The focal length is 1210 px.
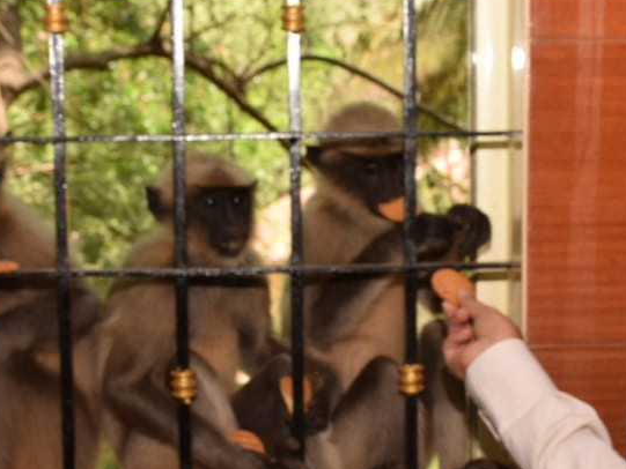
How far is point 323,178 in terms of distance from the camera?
12.8 feet

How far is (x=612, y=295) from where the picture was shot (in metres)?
2.37

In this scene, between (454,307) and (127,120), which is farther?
(127,120)

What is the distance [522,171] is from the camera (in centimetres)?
239

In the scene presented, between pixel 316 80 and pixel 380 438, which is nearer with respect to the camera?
pixel 380 438

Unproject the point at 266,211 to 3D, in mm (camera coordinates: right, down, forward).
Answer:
(-191, -91, 5063)

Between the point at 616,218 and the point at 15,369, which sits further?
the point at 15,369

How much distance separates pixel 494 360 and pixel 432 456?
51.0 inches

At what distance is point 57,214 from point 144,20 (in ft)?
8.29

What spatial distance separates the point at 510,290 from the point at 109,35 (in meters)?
2.66

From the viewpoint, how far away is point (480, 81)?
2.71m

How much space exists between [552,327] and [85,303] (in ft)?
5.28

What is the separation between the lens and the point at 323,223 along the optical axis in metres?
3.84

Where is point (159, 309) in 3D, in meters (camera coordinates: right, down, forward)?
(-0.48, 0.23, 3.77)

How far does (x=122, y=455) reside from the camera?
3477mm

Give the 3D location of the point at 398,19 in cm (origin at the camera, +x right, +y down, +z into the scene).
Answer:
(31, -76, 437)

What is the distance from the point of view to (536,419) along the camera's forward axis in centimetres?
216

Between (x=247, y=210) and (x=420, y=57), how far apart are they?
2.31 ft

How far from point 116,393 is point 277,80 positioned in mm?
1808

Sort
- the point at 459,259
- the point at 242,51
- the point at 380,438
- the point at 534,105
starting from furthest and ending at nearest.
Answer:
the point at 242,51 > the point at 380,438 > the point at 459,259 > the point at 534,105

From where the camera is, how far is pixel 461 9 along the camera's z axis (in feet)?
11.0

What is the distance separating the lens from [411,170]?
8.31 feet

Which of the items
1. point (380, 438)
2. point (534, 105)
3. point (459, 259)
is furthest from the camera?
point (380, 438)
